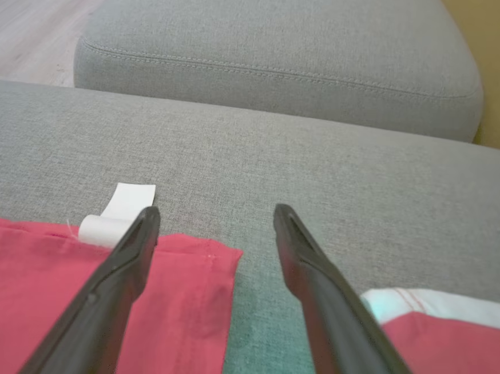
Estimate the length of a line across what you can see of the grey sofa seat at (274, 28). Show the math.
Physical size ≈ 49.6 cm
Edge pixels: (103, 5), (470, 56)
Size in the image = √((470 - 103)² + (56 - 5)²) = 371 px
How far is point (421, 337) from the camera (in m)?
0.089
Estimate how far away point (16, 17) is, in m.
1.086
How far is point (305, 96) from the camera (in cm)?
33.2
